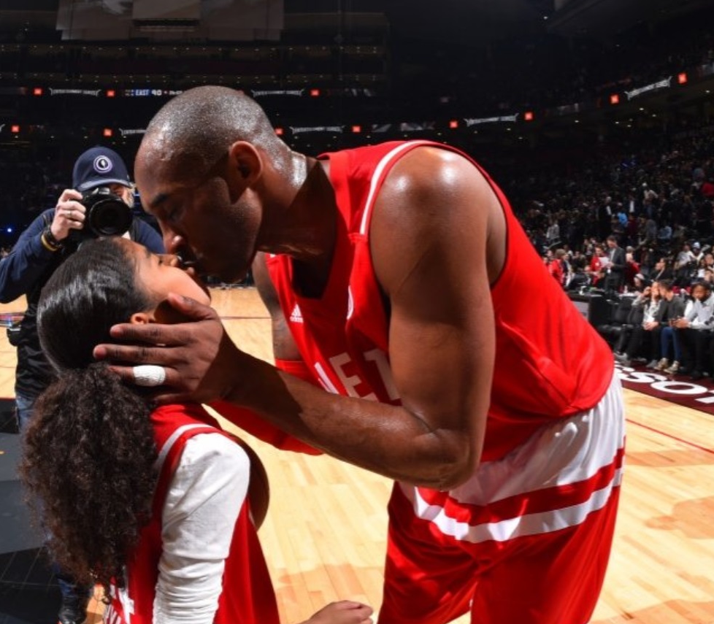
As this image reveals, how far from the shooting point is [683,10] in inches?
835

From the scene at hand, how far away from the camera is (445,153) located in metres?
1.03

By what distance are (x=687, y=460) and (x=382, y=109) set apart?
78.2ft

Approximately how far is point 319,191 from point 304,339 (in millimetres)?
315

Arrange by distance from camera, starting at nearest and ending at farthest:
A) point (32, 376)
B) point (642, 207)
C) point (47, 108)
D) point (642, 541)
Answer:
point (32, 376) < point (642, 541) < point (642, 207) < point (47, 108)

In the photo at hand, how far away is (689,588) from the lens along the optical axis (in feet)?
9.16

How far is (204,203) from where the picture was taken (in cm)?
110

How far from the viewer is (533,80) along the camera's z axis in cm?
2590

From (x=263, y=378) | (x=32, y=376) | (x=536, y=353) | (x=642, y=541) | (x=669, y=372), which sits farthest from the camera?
(x=669, y=372)

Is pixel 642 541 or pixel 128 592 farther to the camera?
pixel 642 541

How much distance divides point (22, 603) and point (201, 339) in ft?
7.25

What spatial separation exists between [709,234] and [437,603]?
44.9ft

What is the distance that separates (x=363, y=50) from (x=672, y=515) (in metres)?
25.5

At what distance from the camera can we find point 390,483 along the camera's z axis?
4.18 metres

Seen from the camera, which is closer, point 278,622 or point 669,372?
point 278,622

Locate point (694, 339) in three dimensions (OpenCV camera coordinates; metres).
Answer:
(3.52, 0.29, 7.16)

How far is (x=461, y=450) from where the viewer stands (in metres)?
0.98

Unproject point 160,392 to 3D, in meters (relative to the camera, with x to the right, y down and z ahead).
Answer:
(-0.28, 0.11, 0.96)

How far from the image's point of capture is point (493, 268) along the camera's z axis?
107cm

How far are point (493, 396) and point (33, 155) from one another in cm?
2934

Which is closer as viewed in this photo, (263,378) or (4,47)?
(263,378)

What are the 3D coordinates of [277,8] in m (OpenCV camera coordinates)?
(-2.66, -10.08, 22.81)

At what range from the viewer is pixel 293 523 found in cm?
349
